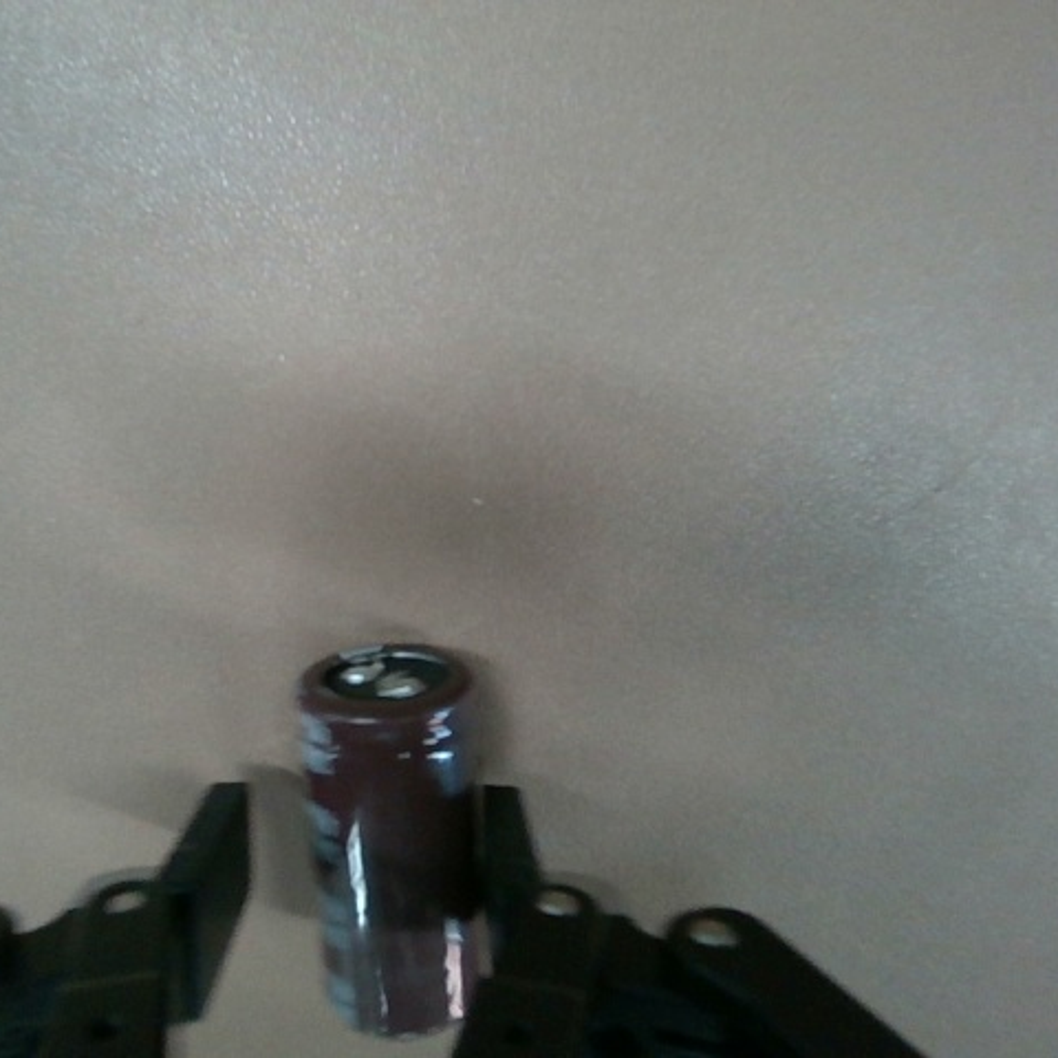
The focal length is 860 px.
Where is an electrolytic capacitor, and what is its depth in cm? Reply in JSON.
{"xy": [386, 818], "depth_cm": 13.4}
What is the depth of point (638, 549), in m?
0.150
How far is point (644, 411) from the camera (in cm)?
14.4
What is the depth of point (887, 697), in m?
0.155
